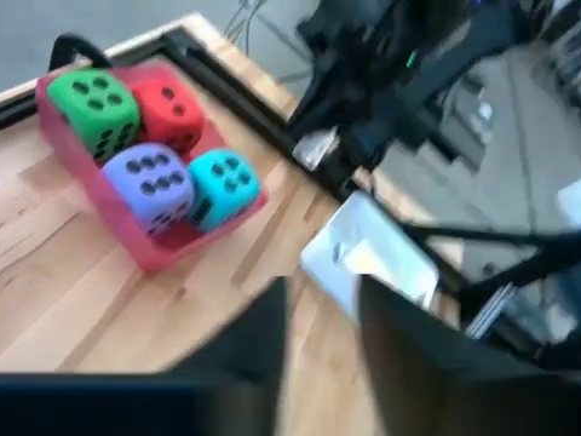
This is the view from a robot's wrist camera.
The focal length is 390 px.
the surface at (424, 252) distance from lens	76.0 centimeters
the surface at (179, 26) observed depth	70.7 centimeters
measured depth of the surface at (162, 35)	66.9 centimeters
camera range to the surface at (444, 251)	81.0 centimeters
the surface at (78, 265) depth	41.6 centimeters
